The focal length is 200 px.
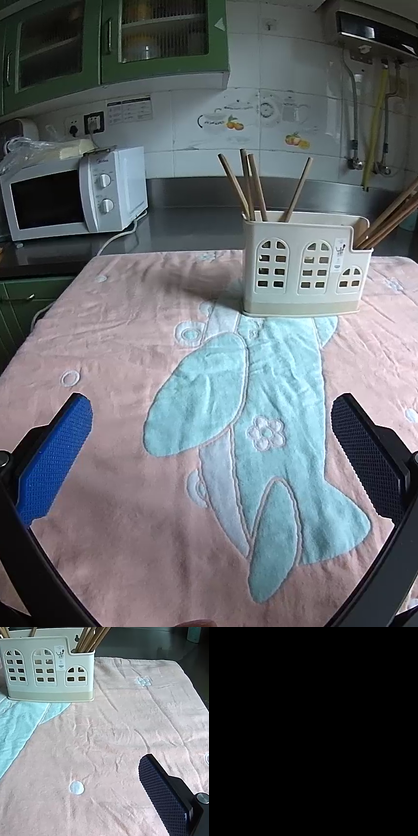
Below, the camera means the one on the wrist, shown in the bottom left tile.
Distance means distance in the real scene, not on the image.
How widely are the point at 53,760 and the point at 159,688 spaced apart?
1.052ft

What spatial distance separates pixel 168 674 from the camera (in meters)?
0.546

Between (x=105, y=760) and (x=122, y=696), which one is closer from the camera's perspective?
(x=105, y=760)

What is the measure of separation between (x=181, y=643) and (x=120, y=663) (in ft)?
1.636

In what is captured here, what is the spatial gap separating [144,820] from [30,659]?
0.337m

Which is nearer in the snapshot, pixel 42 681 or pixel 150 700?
pixel 42 681

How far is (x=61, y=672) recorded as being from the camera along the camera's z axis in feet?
1.237

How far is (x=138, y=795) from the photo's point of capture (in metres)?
0.271

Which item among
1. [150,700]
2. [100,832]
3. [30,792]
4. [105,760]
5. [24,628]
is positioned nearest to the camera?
[100,832]

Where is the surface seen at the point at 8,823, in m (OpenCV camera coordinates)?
(-0.112, 0.121, 0.219)

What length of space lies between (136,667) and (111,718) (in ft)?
0.817

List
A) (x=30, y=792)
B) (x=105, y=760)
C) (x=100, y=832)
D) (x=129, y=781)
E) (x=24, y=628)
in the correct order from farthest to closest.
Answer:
(x=24, y=628), (x=105, y=760), (x=129, y=781), (x=30, y=792), (x=100, y=832)

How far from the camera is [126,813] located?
9.86 inches

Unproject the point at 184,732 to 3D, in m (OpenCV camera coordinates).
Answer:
(0.152, 0.006, 0.369)

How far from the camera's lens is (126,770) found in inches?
11.88

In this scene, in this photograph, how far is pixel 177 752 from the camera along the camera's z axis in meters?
0.333

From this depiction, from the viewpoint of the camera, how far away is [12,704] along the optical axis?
403mm

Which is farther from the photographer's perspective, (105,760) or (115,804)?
(105,760)

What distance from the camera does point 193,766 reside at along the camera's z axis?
0.312 m

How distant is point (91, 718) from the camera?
15.18 inches

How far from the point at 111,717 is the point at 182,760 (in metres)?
0.157

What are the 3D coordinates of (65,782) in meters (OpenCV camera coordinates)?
(-0.052, 0.073, 0.278)

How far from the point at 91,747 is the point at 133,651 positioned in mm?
526
